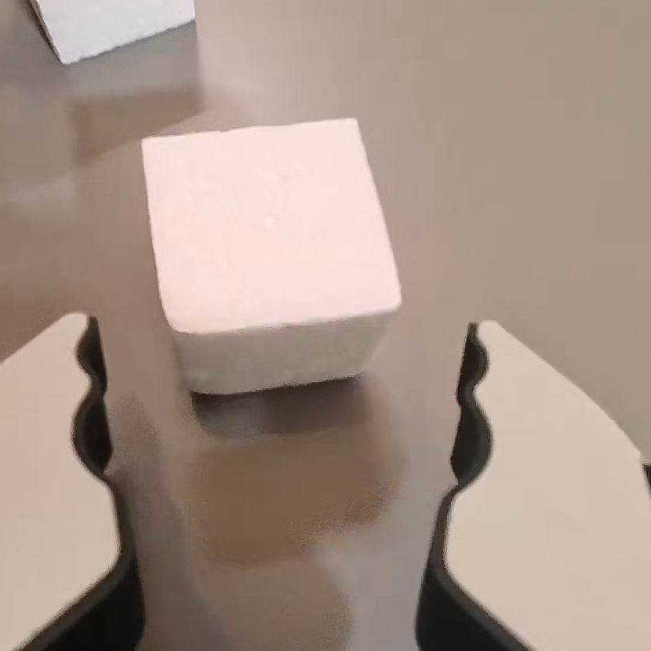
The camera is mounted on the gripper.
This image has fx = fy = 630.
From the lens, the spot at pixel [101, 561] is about 7.1 centimetres away.
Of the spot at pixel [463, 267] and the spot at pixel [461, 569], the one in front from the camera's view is the spot at pixel [461, 569].
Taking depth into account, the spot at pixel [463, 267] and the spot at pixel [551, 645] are 13.7 centimetres apart.
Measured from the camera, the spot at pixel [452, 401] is 17.6 centimetres away.
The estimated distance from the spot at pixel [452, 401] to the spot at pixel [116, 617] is 12.2 centimetres.
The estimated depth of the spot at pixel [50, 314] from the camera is 17.4 centimetres.
